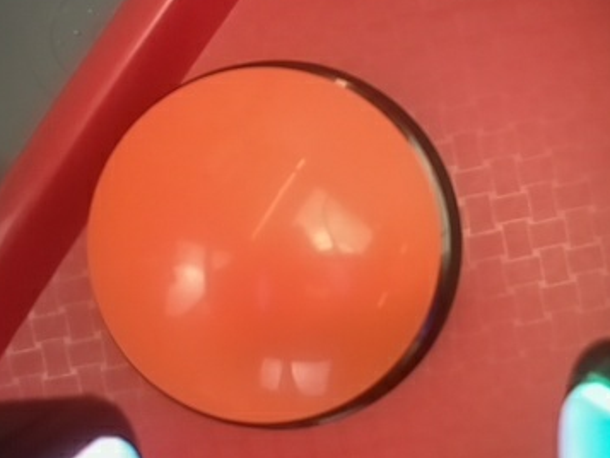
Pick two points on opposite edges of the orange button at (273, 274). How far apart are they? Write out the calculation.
Physical size: about 7.0 cm
Edges: (273, 62), (273, 426)
Apparent size = 426 - 62 = 364 px
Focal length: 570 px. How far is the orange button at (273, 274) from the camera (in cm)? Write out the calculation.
Depth = focal length * physical size / apparent size = 570 * 7.0 / 364 = 11.0 cm
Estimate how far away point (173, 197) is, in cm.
10.6
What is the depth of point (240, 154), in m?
0.106
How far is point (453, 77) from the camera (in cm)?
14.0
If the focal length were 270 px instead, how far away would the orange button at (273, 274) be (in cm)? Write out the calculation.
Depth = focal length * physical size / apparent size = 270 * 7.0 / 364 = 5.2 cm
